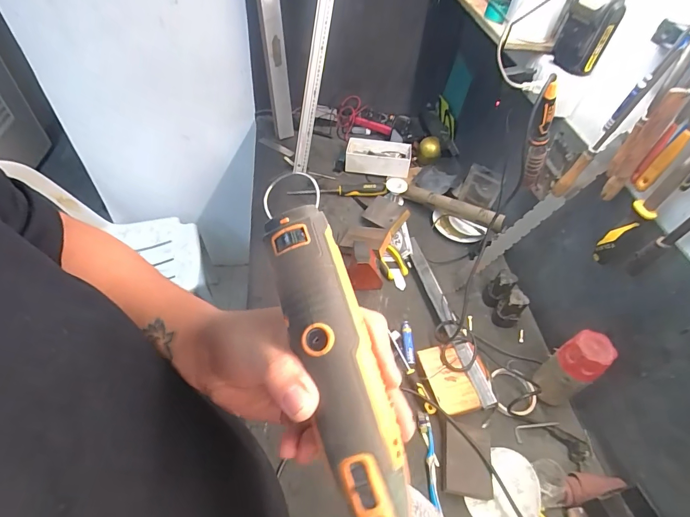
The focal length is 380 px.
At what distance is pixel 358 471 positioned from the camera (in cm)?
19.4

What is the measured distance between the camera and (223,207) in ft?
4.72

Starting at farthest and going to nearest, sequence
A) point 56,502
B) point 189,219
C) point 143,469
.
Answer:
point 189,219, point 143,469, point 56,502

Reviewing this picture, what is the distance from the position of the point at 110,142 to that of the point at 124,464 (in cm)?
127.8

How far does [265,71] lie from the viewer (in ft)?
3.44

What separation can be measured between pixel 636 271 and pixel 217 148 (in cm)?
121.5

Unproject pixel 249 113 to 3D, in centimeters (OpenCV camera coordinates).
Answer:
(-30.1, -46.0, 120.0)

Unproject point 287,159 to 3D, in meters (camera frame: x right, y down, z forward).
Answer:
(-0.162, -0.278, 1.068)

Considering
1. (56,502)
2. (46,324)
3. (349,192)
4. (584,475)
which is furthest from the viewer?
(349,192)

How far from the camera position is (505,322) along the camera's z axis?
786 mm

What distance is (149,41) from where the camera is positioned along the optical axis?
1.06 meters

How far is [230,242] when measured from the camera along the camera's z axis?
4.950 feet

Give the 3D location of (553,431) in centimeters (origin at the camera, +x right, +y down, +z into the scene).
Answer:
(35.9, 29.7, 65.1)

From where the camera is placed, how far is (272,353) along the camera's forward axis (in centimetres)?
21.8

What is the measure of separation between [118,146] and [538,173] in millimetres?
1235

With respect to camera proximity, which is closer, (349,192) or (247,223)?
(349,192)

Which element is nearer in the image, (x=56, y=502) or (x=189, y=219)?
(x=56, y=502)

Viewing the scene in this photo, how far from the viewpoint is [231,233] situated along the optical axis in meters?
1.49

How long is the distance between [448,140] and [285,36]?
0.55m

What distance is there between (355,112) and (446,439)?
95.4 cm

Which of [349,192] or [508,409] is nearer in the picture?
[508,409]

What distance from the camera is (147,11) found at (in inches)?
39.76

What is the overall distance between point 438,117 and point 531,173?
24.33 inches
